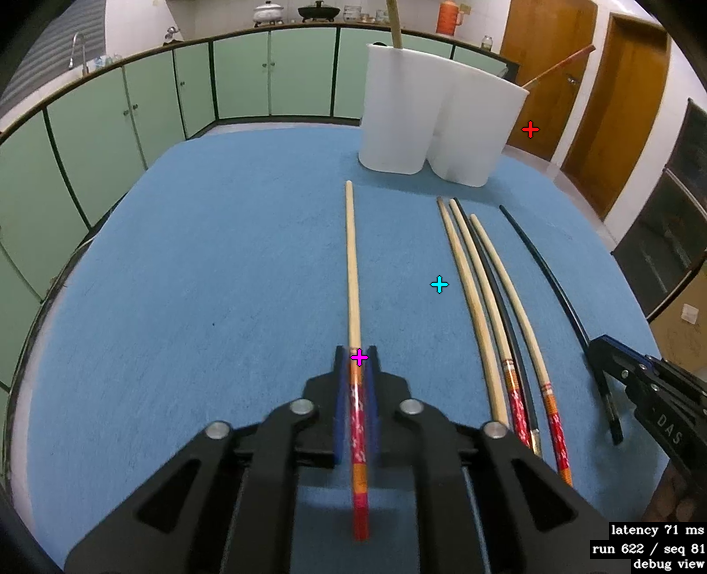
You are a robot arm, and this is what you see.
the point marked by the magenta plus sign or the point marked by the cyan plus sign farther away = the point marked by the cyan plus sign
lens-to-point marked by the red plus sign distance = 72.3 inches
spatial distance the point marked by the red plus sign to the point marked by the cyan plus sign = 109.3 inches
